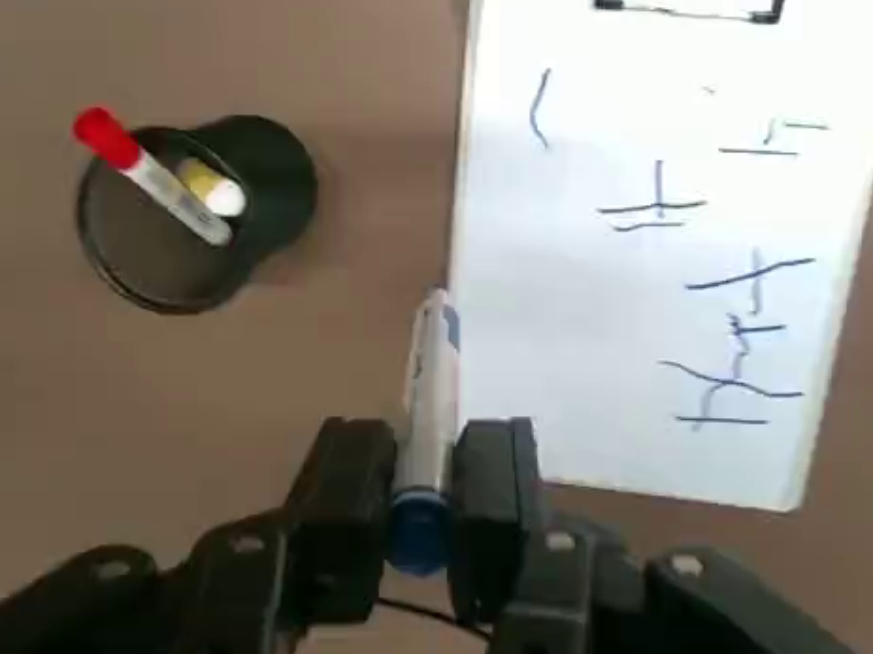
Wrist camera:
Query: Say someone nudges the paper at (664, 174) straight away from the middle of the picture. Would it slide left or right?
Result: right
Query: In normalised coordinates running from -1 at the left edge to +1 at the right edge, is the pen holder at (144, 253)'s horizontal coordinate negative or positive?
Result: negative
